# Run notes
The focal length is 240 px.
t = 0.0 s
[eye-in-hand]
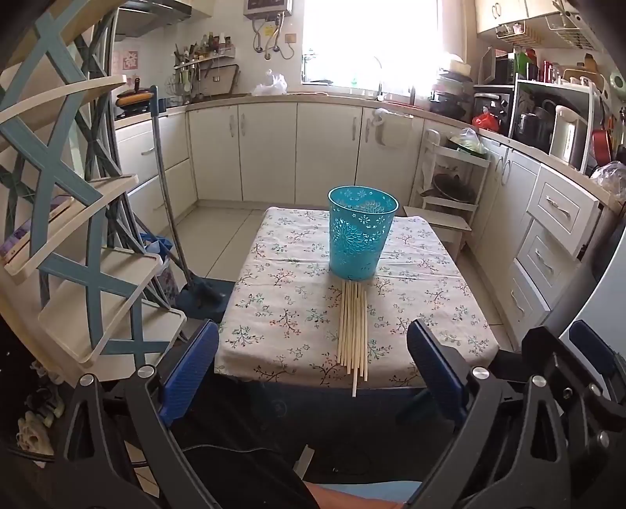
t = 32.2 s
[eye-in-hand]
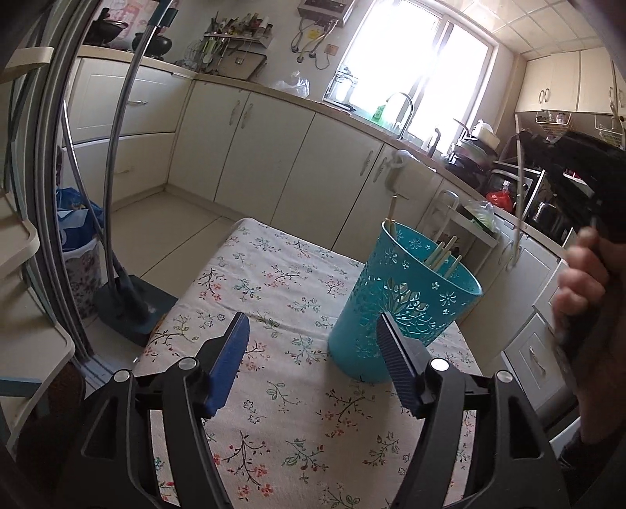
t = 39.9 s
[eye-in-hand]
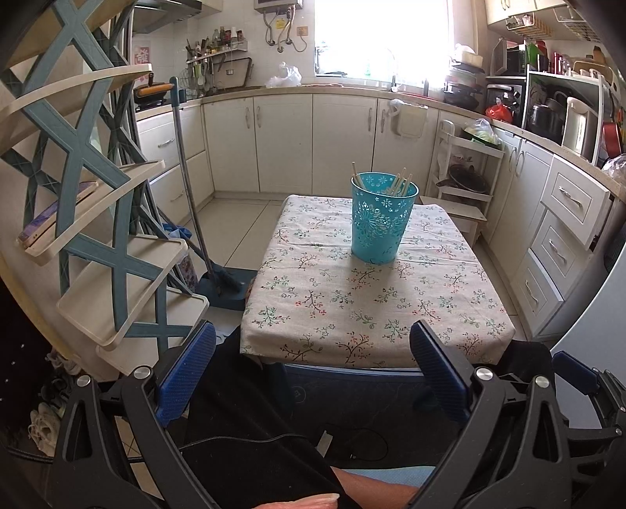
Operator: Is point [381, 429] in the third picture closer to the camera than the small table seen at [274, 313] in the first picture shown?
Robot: no
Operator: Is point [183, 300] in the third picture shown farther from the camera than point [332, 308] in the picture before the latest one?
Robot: yes
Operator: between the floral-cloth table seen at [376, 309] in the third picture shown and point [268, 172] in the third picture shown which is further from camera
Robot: point [268, 172] in the third picture shown
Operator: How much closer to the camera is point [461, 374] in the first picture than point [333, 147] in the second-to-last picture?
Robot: 106.0cm
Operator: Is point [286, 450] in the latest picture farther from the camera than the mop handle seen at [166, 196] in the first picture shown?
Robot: no
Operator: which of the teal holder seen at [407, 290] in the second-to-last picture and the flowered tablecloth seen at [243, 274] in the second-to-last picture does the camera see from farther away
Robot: the flowered tablecloth
